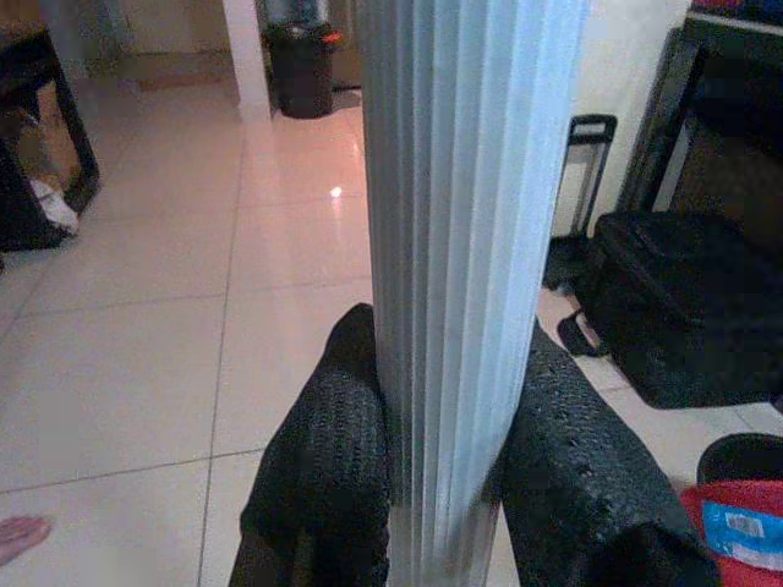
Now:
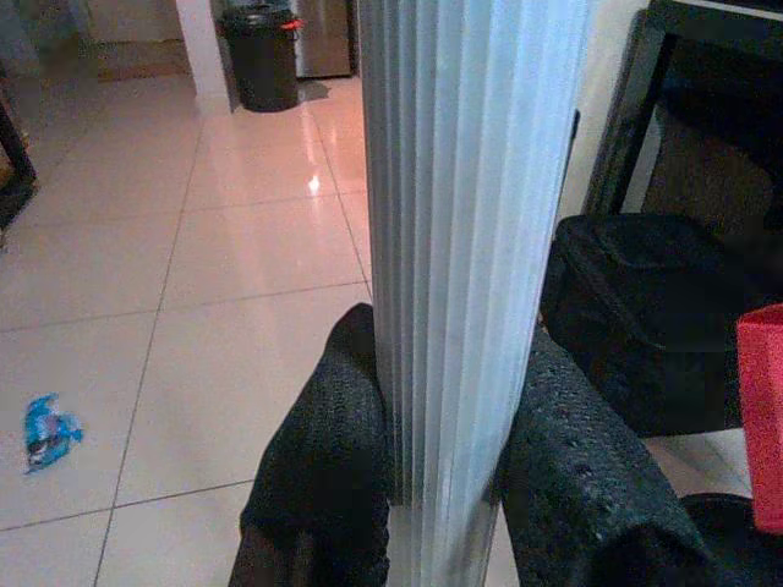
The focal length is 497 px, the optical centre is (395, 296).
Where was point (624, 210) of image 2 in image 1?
[656, 208]
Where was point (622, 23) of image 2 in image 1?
[656, 40]
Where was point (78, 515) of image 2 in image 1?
[177, 464]
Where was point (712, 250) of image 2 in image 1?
[739, 243]
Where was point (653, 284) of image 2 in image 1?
[688, 271]
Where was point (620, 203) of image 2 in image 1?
[652, 202]
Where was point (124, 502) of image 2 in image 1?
[219, 452]
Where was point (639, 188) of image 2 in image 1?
[666, 191]
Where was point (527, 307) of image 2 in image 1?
on the gripper
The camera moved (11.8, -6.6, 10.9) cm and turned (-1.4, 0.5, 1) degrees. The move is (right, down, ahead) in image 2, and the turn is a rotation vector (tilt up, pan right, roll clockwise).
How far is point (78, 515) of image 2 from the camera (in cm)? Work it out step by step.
Match in image 1: (177, 464)
Lens distortion: small
Without the rotation = (177, 464) rotated by (1.4, -0.5, -1) degrees = (176, 455)
Parallax in x = 176 - 78 = 98 px
Pixels from centre = 176 - 395 = -219 px
Depth = (focal length * move right - pixels from centre * move ahead) / parallax = (497 * 11.8 - (-219) * 10.9) / 98 = (5864.6 - (-2387.1)) / 98 = 8251.7 / 98 = 84.2 cm
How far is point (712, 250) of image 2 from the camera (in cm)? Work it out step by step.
Match in image 1: (739, 243)
Lens distortion: small
Without the rotation = (739, 243) rotated by (1.4, -0.5, -1) degrees = (733, 225)
Parallax in y = 225 - 250 = -25 px
Pixels from centre = 225 - 296 = -71 px
Depth = (focal length * move down - pixels from centre * move ahead) / parallax = (497 * (-6.6) - (-71) * 10.9) / (-25) = (-3280.2 - (-773.9)) / (-25) = -2506.3 / (-25) = 100.3 cm
